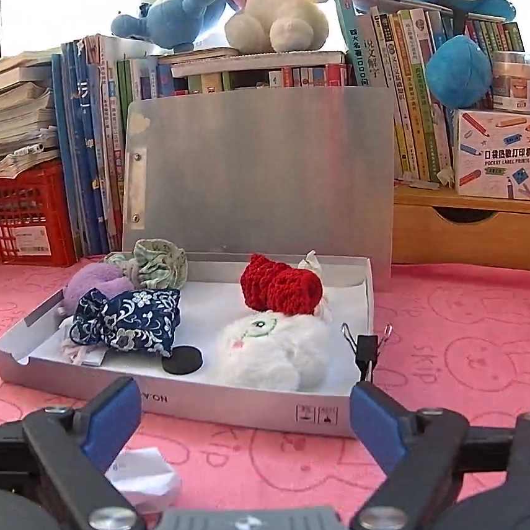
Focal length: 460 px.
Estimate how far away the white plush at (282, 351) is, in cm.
33.6
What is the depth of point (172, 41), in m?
0.542
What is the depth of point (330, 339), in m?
0.343
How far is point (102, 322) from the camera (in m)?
0.385
